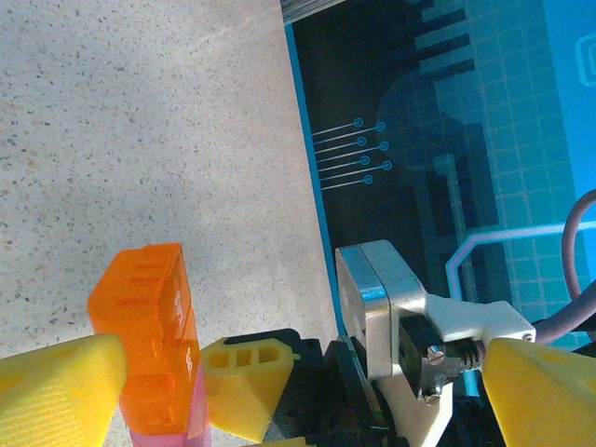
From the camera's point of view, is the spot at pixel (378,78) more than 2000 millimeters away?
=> No.
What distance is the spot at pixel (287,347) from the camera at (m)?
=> Approximately 0.175 meters.
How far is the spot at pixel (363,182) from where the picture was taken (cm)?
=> Approximately 68.9 centimeters.
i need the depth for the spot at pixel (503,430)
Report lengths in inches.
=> Approximately 3.4 inches.
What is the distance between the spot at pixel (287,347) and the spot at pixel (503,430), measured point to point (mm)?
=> Approximately 106 millimeters.
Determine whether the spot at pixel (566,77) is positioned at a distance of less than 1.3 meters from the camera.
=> Yes.
